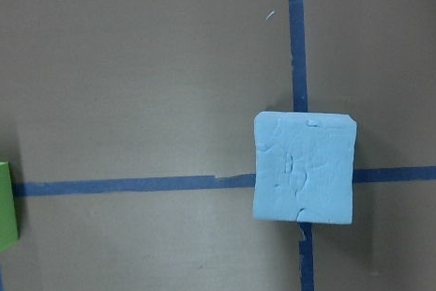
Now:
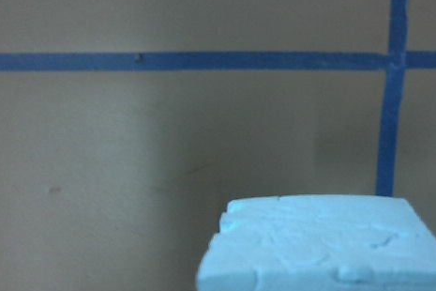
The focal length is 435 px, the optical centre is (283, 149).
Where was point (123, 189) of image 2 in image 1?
[426, 268]
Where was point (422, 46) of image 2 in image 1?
out of view
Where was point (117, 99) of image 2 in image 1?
[426, 201]
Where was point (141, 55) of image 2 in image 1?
out of view
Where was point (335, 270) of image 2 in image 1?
moved
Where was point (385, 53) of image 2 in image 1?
out of view
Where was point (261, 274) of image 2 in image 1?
moved
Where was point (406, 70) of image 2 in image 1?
out of view
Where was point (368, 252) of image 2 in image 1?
moved
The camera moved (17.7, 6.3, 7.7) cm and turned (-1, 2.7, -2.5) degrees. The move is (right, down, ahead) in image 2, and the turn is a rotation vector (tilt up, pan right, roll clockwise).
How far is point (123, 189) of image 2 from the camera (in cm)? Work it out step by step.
Same point in image 1: (426, 268)
Lens distortion: small
Without the rotation = (426, 268) rotated by (1, -2.7, 2.5) degrees = (398, 264)
Parallax in x = 398 - 123 = 275 px
Pixels from centre = 398 - 283 = 115 px
Depth = (focal length · move right - pixels from centre · move ahead) / parallax = (435 · 17.7 - 115 · 7.7) / 275 = (7699.5 - 885.5) / 275 = 6814 / 275 = 24.8 cm
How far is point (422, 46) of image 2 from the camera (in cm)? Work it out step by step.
Same point in image 1: out of view, so can't triangulate
Depth by eye ≈ 23.4 cm
